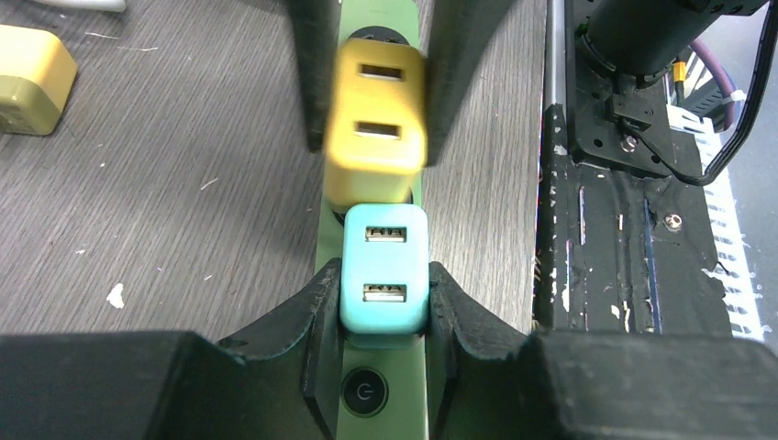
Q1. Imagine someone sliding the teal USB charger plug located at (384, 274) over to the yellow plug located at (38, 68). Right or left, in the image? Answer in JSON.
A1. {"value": "left"}

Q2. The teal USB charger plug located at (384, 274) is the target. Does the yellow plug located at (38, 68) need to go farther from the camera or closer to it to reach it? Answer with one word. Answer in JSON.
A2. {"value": "closer"}

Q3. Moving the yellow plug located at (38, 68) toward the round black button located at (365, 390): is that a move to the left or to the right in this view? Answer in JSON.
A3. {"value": "right"}

